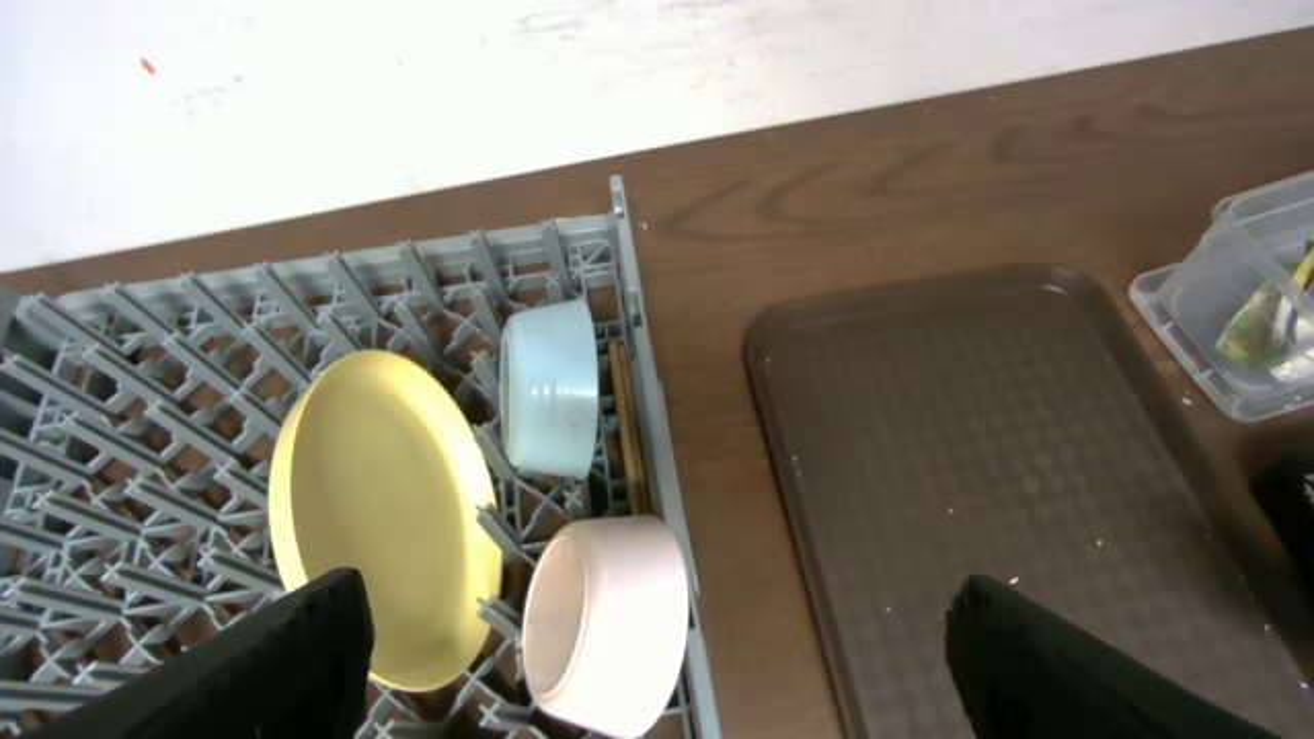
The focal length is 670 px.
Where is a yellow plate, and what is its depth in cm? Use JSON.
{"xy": [380, 483], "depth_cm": 38.2}
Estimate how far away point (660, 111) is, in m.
0.62
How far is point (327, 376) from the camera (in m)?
0.34
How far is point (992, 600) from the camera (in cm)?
8.5
